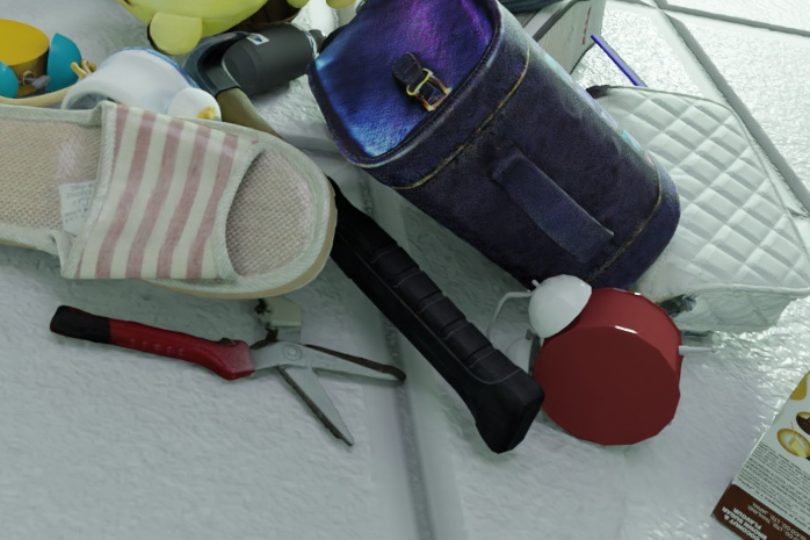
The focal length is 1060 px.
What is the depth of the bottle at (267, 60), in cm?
85.1
